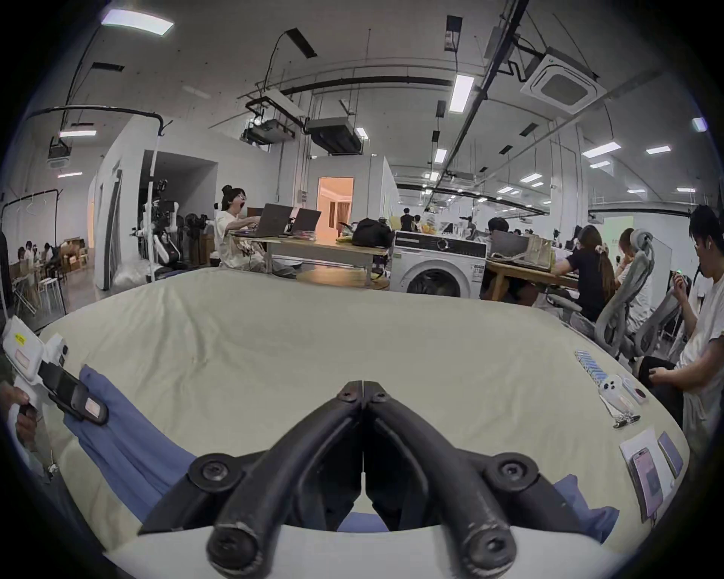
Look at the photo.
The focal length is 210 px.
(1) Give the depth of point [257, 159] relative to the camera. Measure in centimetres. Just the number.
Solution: 461.8
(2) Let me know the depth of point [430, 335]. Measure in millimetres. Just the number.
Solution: 556
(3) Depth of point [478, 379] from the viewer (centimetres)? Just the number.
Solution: 37.2
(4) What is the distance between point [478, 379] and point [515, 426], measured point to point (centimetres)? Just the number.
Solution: 13.7
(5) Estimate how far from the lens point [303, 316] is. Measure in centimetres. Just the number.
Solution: 60.6
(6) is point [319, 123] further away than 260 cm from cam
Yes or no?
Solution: yes
